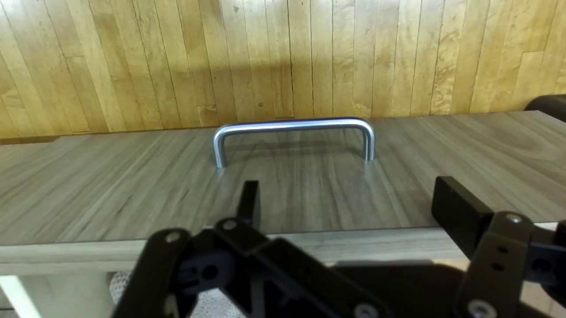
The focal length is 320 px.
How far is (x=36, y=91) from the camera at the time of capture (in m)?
1.009

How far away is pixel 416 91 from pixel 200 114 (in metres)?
0.669

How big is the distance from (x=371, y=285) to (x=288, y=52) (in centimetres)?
92.0

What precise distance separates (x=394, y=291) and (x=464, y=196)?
69 millimetres

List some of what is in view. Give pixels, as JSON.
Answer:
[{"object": "metal bar handle", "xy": [294, 126]}]

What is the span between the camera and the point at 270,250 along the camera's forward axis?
0.308 ft

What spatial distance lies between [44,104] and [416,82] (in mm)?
1154

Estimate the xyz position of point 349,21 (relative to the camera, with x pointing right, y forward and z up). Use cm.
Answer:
(17.7, 89.9, 38.1)

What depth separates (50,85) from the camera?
100.0cm

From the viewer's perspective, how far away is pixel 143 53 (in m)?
0.953

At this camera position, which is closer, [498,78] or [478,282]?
[478,282]

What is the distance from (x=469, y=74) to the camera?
3.099ft

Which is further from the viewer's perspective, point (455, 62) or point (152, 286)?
point (455, 62)

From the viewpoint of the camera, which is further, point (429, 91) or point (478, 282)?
point (429, 91)

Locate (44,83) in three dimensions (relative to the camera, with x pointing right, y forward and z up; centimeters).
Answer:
(-74.0, 99.8, 23.3)

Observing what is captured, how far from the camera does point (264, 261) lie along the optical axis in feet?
0.293

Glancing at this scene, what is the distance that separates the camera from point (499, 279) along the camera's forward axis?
0.080m

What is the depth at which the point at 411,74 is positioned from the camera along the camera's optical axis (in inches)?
37.58
